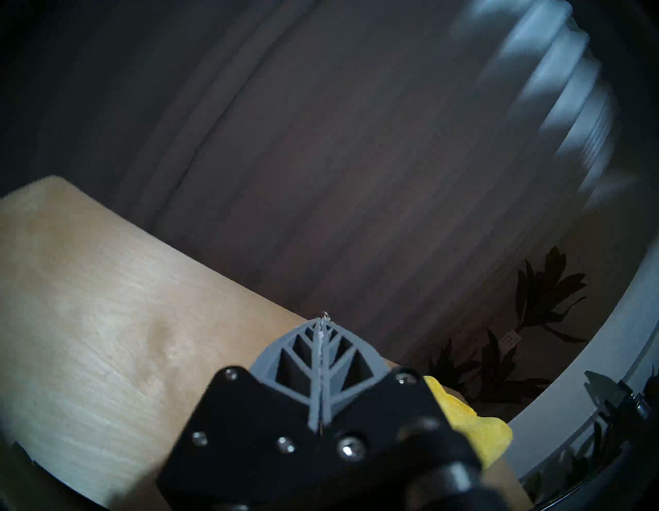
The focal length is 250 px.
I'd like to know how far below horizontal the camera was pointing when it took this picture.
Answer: 12°
